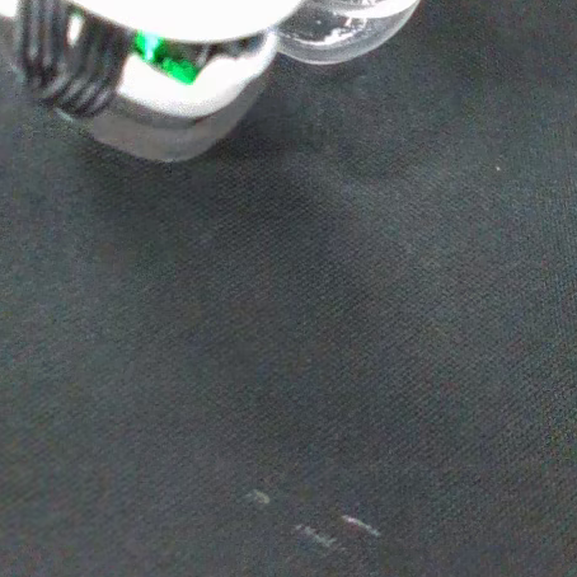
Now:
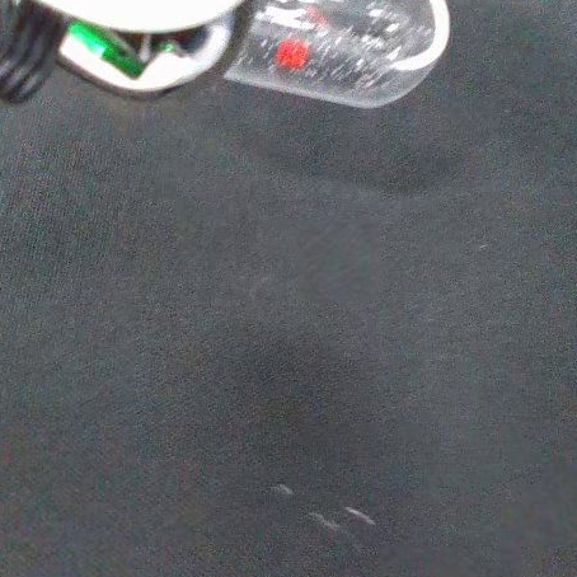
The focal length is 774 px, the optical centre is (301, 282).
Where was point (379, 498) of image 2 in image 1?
[384, 503]
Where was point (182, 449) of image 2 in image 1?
[135, 454]
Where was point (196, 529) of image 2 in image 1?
[156, 555]
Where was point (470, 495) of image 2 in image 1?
[496, 492]
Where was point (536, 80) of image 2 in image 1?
out of view
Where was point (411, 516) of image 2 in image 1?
[424, 523]
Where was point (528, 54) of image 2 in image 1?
out of view
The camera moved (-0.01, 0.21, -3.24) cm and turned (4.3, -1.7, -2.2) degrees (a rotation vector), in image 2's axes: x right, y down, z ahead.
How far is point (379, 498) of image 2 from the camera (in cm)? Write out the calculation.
Same point in image 1: (384, 503)
Lens distortion: small
Corrected for the turn = (384, 503) rotated by (-4.3, 1.7, 2.2) degrees = (400, 572)
Shift in y = 572 - 498 = 74 px
Pixels from centre = 572 - 282 = 290 px
Depth = (focal length × move down - pixels from centre × move ahead) / shift = (774 × 0.21 - 290 × (-3.24)) / 74 = (162.54 - (-939.6)) / 74 = 1102.14 / 74 = 14.9 cm
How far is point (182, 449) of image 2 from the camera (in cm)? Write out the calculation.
Same point in image 1: (135, 454)
Lens distortion: small
Corrected for the turn = (135, 454) rotated by (-4.3, 1.7, 2.2) degrees = (148, 509)
Shift in y = 509 - 449 = 60 px
Pixels from centre = 509 - 282 = 227 px
Depth = (focal length × move down - pixels from centre × move ahead) / shift = (774 × 0.21 - 227 × (-3.24)) / 60 = (162.54 - (-735.48)) / 60 = 898.02 / 60 = 15.0 cm
